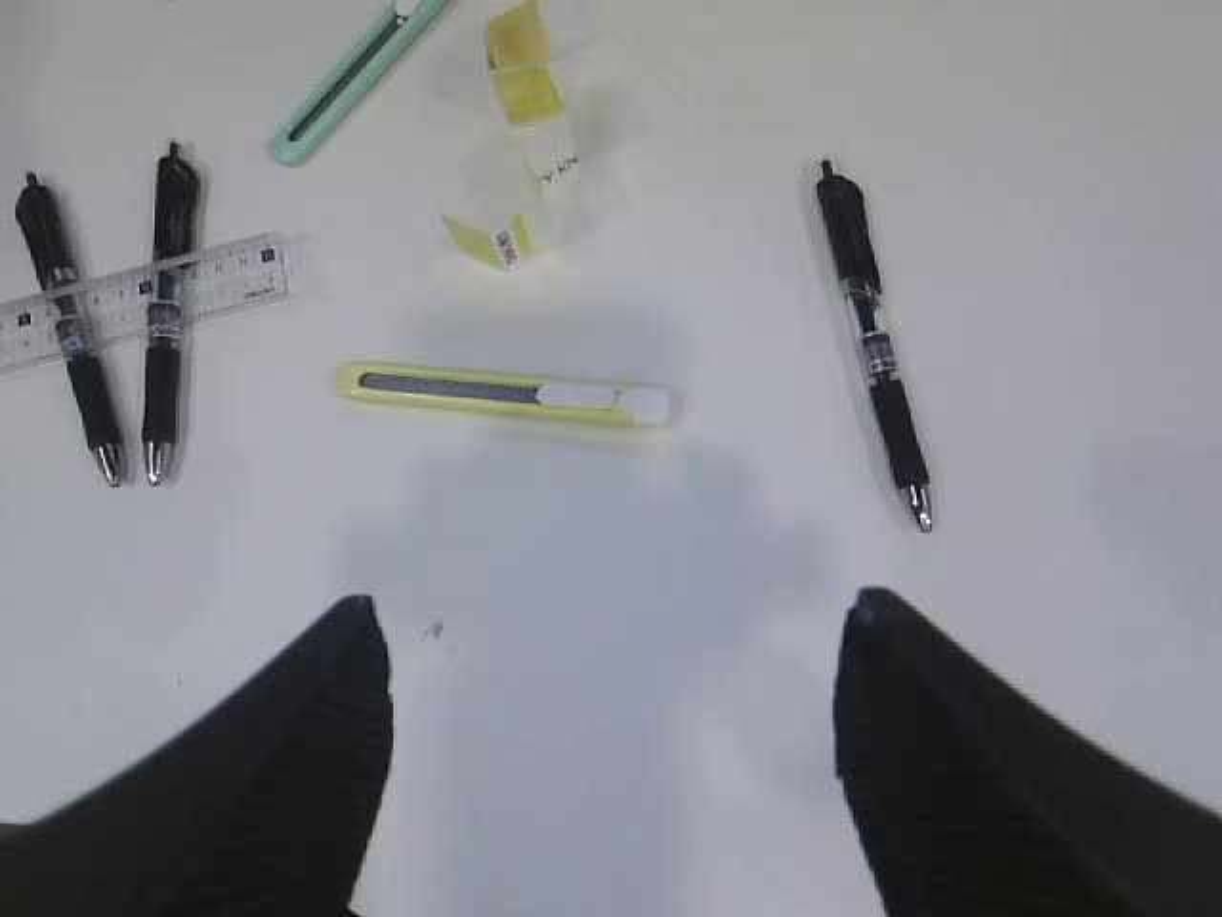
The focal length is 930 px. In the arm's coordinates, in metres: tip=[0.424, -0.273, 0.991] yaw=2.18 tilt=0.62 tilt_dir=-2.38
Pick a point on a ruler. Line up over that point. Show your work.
Ruler: at (142, 297)
Going straight down, the gripper lands at: (661, 608)
Gap right in the picture ≈ -0.201 m
Gap up in the picture ≈ 0.123 m
Picture right, in the arm's axes = (cos(yaw), sin(yaw)) = (cos(2.18), sin(2.18)) = (-0.572, 0.820)
Picture up, in the arm's axes = (-sin(yaw), cos(yaw)) = (-0.820, -0.572)
Move = gap right · picture right + gap up · picture up = -0.201 · (-0.572, 0.820) + 0.123 · (-0.820, -0.572) = (0.014, -0.235) m
New position = tip + move = (0.424, -0.273) + (0.014, -0.235) = (0.438, -0.508) m
Length of the move = √(0.014² + (-0.235)²) = 0.235 m
Lined up to begin with (within 0.02 m)? 0.235 ≥ 0.02, so no
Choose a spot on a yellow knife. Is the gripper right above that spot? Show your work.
Yellow knife: at (506, 398)
Going straight down, the gripper lands at: (661, 608)
Gap right in the picture ≈ -0.055 m
Gap up in the picture ≈ 0.076 m
Picture right, in the arm's axes = (cos(yaw), sin(yaw)) = (cos(2.18), sin(2.18)) = (-0.572, 0.820)
Picture up, in the arm's axes = (-sin(yaw), cos(yaw)) = (-0.820, -0.572)
Move = gap right · picture right + gap up · picture up = -0.055 · (-0.572, 0.820) + 0.076 · (-0.820, -0.572) = (-0.031, -0.089) m
New position = tip + move = (0.424, -0.273) + (-0.031, -0.089) = (0.393, -0.362) m
Length of the move = √((-0.031)² + (-0.089)²) = 0.094 m
Lined up (within 0.02 m)? 0.094 ≥ 0.02, so no
